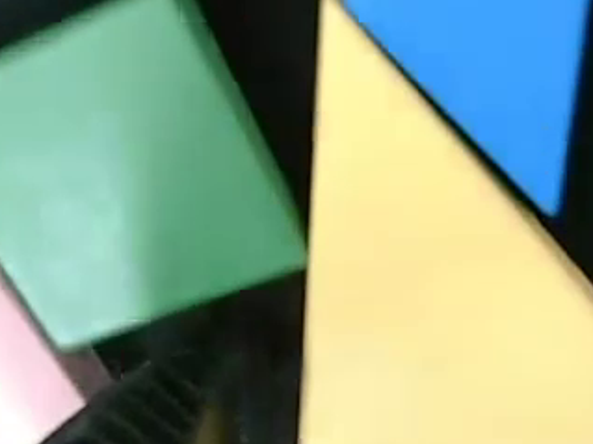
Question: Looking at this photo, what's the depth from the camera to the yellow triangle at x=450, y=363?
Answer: roughly 4.4 inches

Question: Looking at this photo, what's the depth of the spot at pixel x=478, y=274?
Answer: roughly 4.1 inches

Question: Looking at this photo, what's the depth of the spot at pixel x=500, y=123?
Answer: roughly 3.7 inches

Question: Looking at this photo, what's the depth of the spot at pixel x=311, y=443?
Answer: roughly 4.7 inches

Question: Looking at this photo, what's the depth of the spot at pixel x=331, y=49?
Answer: roughly 3.6 inches

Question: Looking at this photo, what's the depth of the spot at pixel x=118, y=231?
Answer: roughly 4.0 inches

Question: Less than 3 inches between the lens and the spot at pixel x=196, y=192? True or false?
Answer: false

